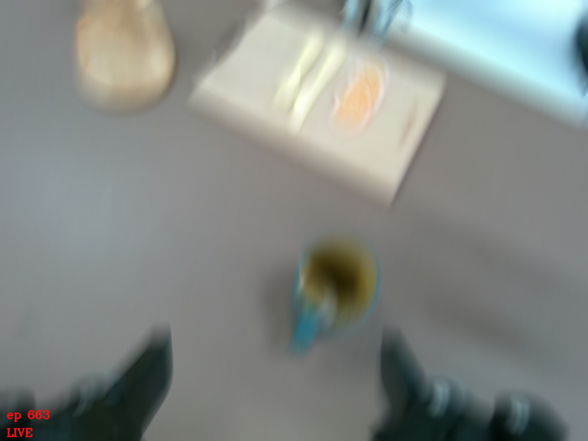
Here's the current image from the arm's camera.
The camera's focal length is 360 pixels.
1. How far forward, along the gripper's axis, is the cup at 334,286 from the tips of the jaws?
The cup at 334,286: 26.5 centimeters.
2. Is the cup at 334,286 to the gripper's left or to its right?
The cup at 334,286? right.
